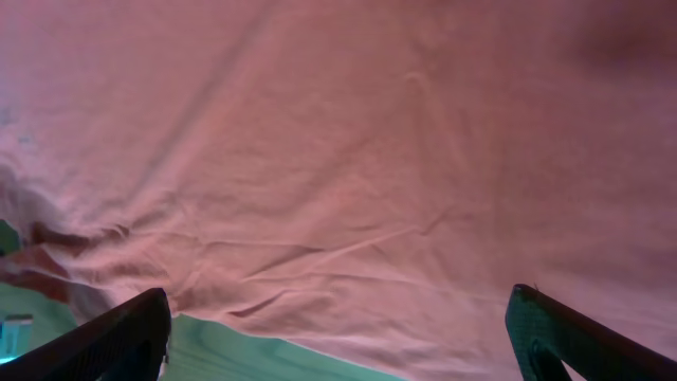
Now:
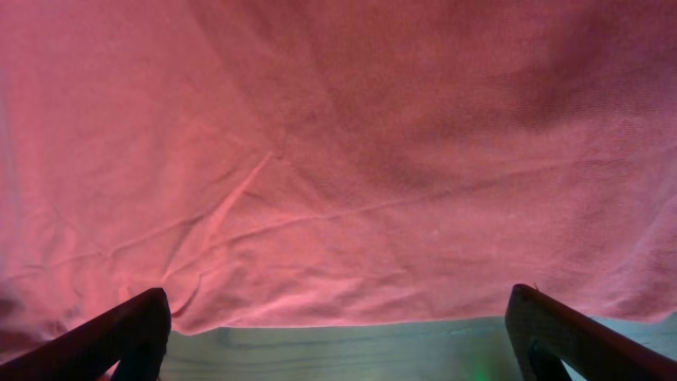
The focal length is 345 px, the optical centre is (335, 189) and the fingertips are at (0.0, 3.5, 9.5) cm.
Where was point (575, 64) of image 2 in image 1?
out of view
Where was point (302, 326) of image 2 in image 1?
[356, 363]
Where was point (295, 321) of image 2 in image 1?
[352, 357]
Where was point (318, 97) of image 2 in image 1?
[483, 206]
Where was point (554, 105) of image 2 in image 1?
out of view
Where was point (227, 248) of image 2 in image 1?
[326, 279]
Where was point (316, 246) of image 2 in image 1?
[411, 307]
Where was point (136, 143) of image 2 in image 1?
[296, 175]
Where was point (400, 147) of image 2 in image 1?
[534, 266]
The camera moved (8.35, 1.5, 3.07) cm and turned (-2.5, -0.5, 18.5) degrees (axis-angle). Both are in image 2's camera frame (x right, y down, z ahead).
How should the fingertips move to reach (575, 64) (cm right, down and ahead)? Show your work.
Match in image 1: out of view, so can't triangulate
Estimated depth ~ 11.6 cm
Right of the camera ~ 8.2 cm
Down from the camera ~ -4.3 cm
From the fingertips = (right, down, depth) - fingertips = (8.2, -4.3, 11.6) - (0.0, 3.5, 9.5) = (8.2, -7.8, 2.1) cm
Would the fingertips close on that exact spot? no
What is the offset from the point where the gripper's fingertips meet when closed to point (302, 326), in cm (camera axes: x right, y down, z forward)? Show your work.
Match in image 1: (356, 363)
Lens distortion: small
With the camera's turn undone = (356, 363) rotated by (2.5, 0.5, -18.5) degrees = (409, 329)
Shift in x = 409 - 302 = 107 px
Pixels from centre = 409 - 335 = 74 px
Depth = (focal length * move right - pixels from centre * move ahead) / shift = (345 * 8.35 - 74 * 3.07) / 107 = (2880.75 - 227.18) / 107 = 2653.57 / 107 = 24.8 cm
Right of the camera ~ -2.4 cm
Down from the camera ~ 10.0 cm
From the fingertips = (right, down, depth) - fingertips = (-2.4, 10.0, 24.8) - (0.0, 3.5, 9.5) = (-2.4, 6.5, 15.3) cm
Would the fingertips close on that exact spot? no
